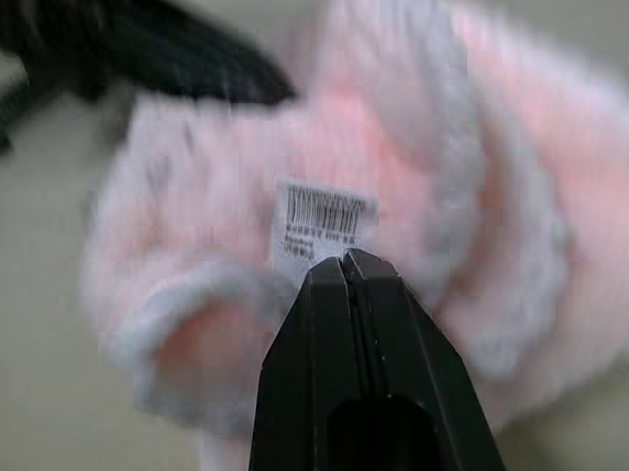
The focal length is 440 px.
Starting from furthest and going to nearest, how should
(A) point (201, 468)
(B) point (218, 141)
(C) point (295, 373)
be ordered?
(B) point (218, 141), (A) point (201, 468), (C) point (295, 373)

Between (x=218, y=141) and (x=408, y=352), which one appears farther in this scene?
(x=218, y=141)

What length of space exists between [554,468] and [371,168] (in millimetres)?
75

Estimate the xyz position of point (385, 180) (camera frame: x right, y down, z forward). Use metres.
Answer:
(0.017, -0.013, 0.106)

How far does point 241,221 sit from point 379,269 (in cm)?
4.6

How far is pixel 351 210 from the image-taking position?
0.345ft

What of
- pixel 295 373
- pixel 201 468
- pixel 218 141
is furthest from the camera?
pixel 218 141

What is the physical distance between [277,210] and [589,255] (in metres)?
0.069

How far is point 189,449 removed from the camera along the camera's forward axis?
3.38 inches

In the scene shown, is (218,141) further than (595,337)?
Yes

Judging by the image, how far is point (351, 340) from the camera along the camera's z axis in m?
0.065

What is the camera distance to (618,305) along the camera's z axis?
0.085m

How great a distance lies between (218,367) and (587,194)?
0.084 metres

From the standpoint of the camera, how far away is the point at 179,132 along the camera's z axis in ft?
0.414

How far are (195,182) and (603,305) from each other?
0.322 ft

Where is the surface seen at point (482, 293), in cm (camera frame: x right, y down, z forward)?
(3.3, 1.1, 8.5)

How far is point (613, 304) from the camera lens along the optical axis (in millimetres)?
85

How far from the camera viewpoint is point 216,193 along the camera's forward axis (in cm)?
11.5

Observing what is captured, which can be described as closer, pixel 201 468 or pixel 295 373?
pixel 295 373

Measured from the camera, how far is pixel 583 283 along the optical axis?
85 mm

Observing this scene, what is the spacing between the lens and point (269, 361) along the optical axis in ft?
0.210

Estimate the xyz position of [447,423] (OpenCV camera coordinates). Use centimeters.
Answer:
(1.7, 2.4, 5.5)
